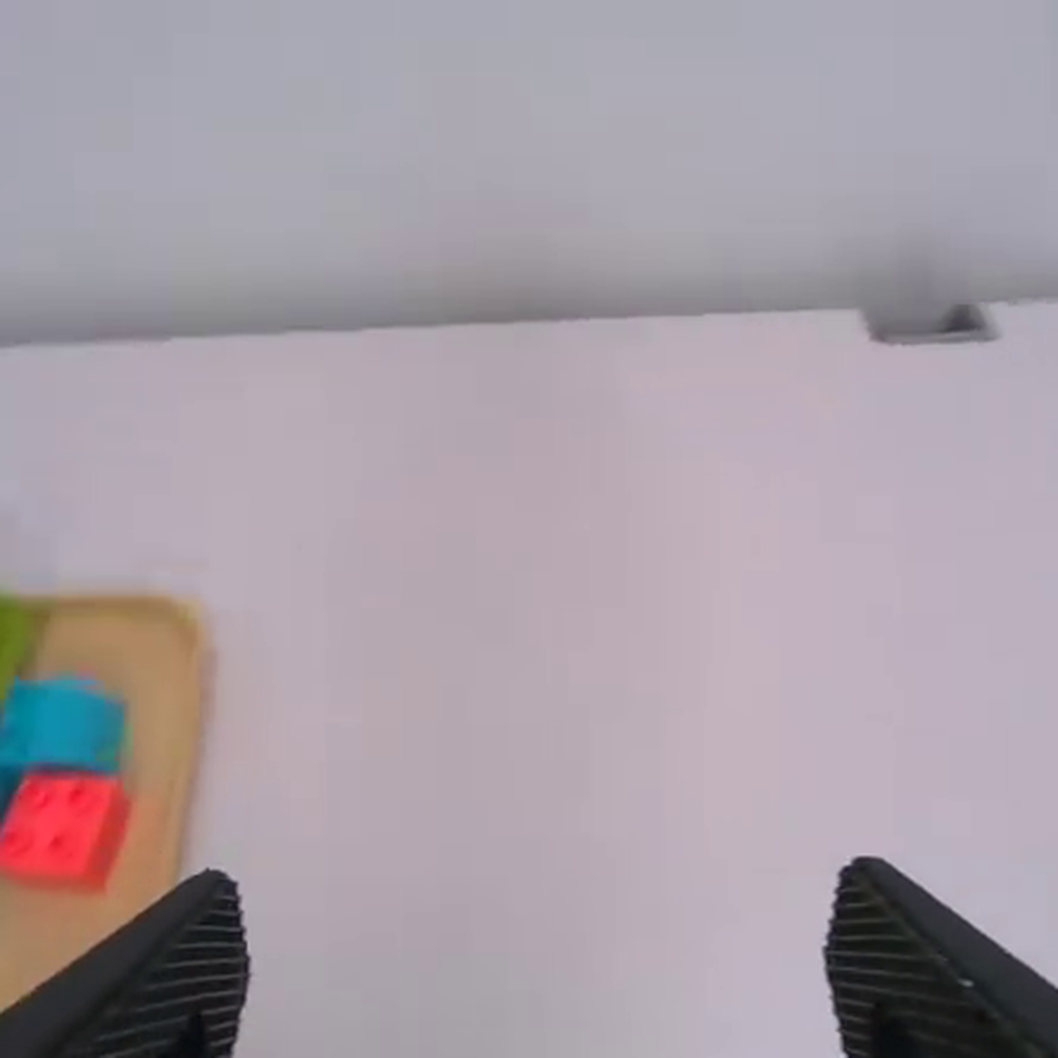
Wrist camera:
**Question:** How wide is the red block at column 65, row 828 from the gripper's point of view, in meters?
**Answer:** 0.037 meters.

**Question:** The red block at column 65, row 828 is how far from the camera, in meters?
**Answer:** 0.293 meters.

